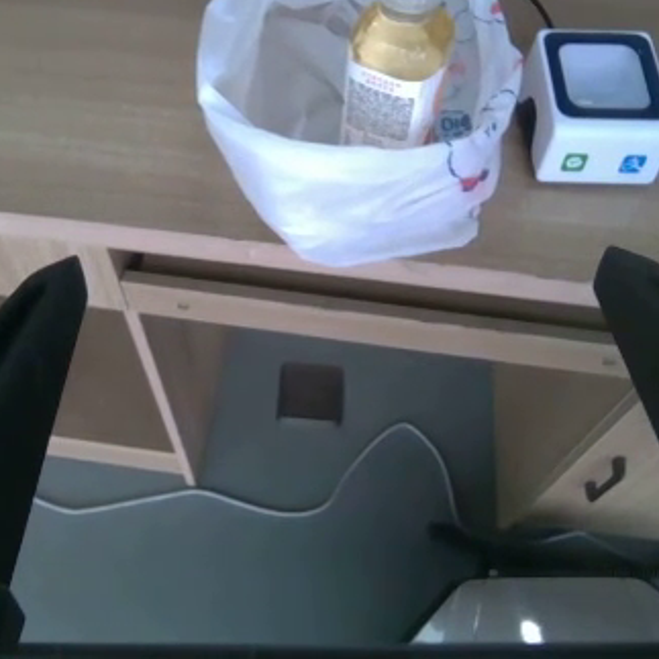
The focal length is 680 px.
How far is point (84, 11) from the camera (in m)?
0.654
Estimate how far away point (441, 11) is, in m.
0.406
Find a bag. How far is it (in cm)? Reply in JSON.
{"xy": [364, 203], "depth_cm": 42.2}
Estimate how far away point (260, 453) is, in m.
1.133
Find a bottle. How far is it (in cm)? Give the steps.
Position in the image: (404, 33)
Endpoints: (349, 43), (449, 54)
Apparent span = sqrt((449 - 349)^2 + (54 - 43)^2) = 101 px
Physical span ≈ 6.1 cm
Depth = focal length * physical span / apparent span = 680 * 6.1 / 101 = 41.1 cm
